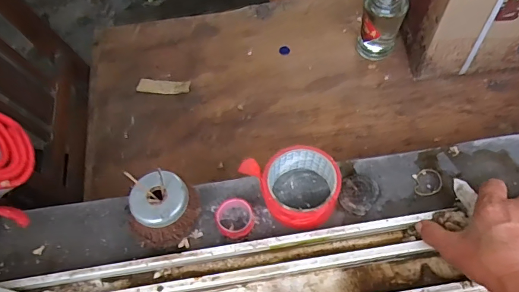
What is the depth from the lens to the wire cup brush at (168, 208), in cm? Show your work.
Opposite edges: (160, 168), (160, 248)
Physical span across the line of sight: about 9.1 cm
Apparent span = 248 - 168 = 80 px
Focal length: about 410 px
Distance from the camera = focal length * physical span / apparent span = 410 * 9.1 / 80 = 46.6 cm
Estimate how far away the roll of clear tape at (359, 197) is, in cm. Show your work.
Opposite edges: (359, 173), (359, 216)
Physical span across the line of sight: about 5.2 cm
Apparent span = 216 - 173 = 43 px
Distance from the camera = focal length * physical span / apparent span = 410 * 5.2 / 43 = 49.6 cm
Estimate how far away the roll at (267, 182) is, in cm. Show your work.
Opposite edges: (237, 170), (340, 170)
Physical span across the line of sight: about 12.4 cm
Apparent span = 340 - 237 = 103 px
Distance from the camera = focal length * physical span / apparent span = 410 * 12.4 / 103 = 49.4 cm
